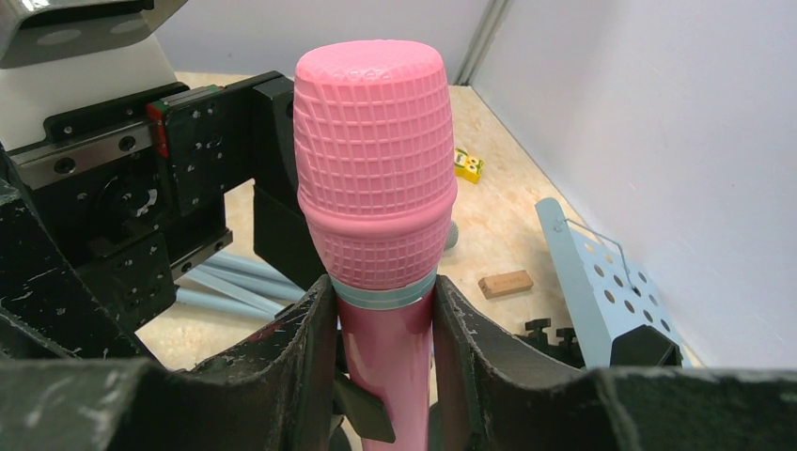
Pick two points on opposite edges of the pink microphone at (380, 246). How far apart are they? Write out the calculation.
Physical size ≈ 3.6 cm
Endpoints: (318, 250), (444, 242)
Size in pixels = √((444 − 318)² + (250 − 242)²) = 126 px
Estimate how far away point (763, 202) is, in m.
0.516
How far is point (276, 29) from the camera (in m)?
0.693
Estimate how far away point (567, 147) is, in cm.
75.2
